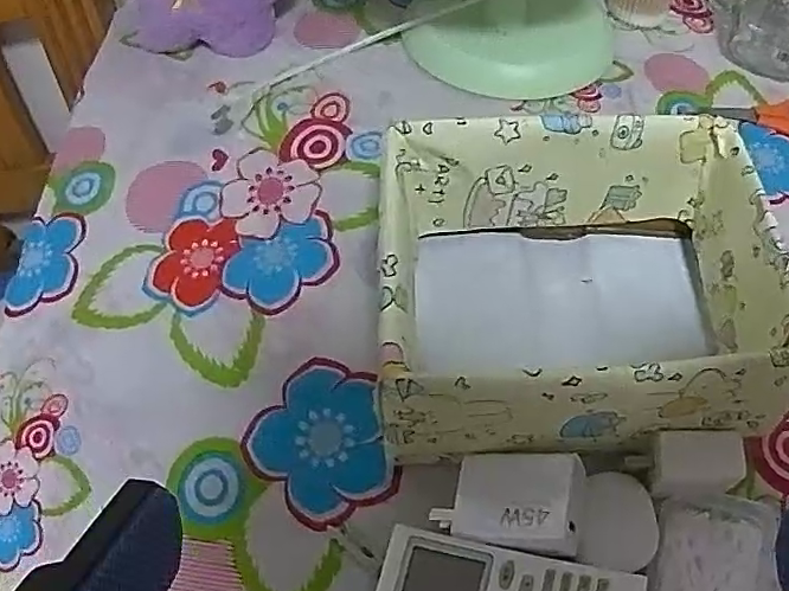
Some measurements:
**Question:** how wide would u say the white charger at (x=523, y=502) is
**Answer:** Somewhere near 6.0 centimetres.

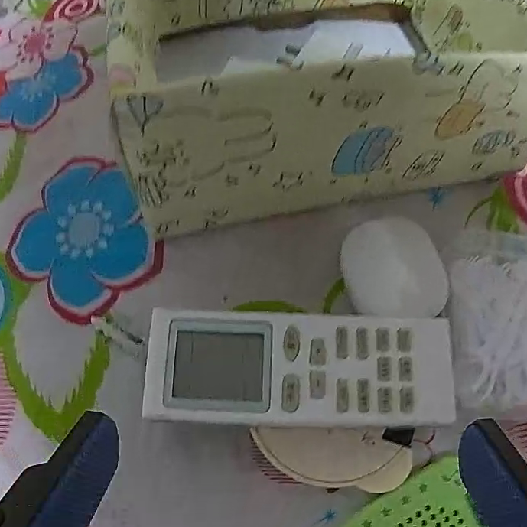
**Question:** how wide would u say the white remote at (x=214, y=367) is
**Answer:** Somewhere near 4.3 centimetres.

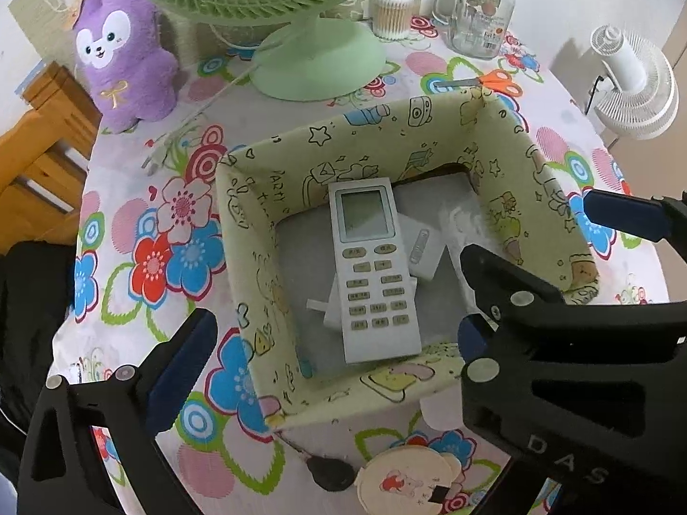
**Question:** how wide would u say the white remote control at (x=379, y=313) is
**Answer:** Somewhere near 4.3 centimetres.

